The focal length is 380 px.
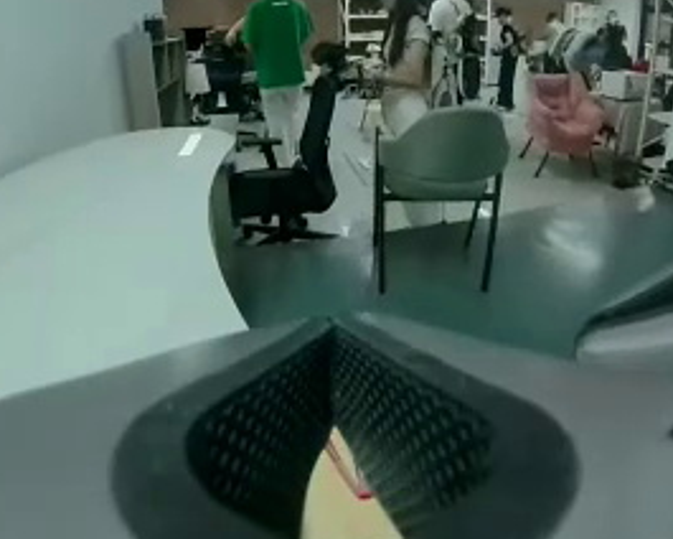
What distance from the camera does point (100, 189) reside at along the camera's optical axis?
2.169ft

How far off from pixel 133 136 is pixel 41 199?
0.435m

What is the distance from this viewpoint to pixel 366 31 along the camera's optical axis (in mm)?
4039

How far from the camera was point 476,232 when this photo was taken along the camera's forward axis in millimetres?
1977

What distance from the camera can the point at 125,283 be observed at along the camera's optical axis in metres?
0.451

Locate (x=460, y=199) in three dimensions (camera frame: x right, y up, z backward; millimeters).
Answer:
(468, 243, -1401)

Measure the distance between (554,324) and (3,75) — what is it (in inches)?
75.41

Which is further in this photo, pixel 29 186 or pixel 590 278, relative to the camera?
pixel 590 278

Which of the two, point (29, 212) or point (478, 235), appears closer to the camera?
point (29, 212)

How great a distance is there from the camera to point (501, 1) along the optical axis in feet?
12.268

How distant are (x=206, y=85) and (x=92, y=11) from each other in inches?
42.82

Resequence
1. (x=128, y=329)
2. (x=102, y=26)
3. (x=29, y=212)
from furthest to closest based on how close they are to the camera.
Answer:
(x=102, y=26) > (x=29, y=212) > (x=128, y=329)

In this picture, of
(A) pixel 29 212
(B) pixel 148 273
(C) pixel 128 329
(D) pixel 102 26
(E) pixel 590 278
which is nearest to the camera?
(C) pixel 128 329

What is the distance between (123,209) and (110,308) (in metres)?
0.257

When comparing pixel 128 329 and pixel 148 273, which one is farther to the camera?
pixel 148 273

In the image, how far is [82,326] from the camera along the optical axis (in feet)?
1.270

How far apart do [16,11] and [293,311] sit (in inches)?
52.96

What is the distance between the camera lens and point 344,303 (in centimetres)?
159.0

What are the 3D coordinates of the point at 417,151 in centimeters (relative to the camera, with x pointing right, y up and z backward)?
(27.3, 37.8, -121.6)

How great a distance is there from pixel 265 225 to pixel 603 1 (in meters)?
5.247

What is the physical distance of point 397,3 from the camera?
5.508 ft

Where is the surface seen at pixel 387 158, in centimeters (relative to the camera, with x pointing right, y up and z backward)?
(18.5, 38.7, -133.5)

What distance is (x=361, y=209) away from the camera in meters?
2.671
